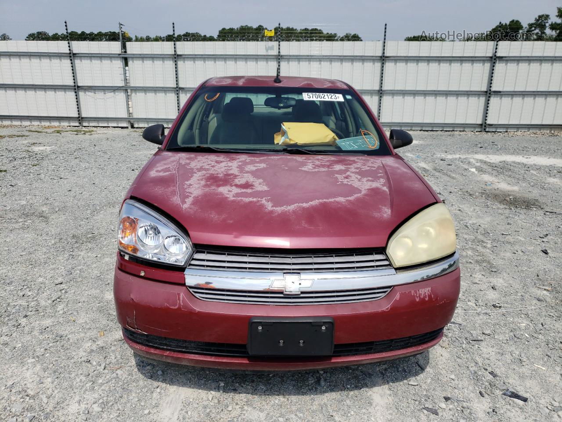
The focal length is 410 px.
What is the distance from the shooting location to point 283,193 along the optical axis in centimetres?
198

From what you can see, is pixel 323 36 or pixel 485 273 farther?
pixel 323 36

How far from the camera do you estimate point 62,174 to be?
6.45m

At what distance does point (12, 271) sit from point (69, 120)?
11.4 meters

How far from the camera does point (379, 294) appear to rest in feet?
5.51

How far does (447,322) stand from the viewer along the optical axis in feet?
6.17

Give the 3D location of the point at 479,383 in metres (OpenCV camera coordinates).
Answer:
(1.01, 0.88, 2.07)

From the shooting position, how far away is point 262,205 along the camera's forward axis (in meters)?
1.85

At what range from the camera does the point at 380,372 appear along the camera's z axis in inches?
84.3

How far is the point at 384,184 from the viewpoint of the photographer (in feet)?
7.03

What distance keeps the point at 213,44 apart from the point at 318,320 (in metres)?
12.3

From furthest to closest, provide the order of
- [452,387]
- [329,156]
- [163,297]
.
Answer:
[329,156], [452,387], [163,297]

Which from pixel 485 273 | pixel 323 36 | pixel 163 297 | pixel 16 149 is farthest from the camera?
pixel 323 36

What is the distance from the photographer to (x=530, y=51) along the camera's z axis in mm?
12094

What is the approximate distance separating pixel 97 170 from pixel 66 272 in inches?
159

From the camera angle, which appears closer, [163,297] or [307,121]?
[163,297]

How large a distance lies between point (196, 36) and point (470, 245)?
11.3m

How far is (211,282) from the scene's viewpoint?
162 cm

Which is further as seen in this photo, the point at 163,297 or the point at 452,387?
the point at 452,387

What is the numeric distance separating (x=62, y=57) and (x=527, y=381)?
46.9ft

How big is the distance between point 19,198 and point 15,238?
1511 mm

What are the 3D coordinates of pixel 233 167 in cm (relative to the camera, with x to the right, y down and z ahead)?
(-27, -25, 231)

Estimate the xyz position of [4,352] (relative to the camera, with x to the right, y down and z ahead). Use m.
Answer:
(-1.51, 0.77, 2.23)
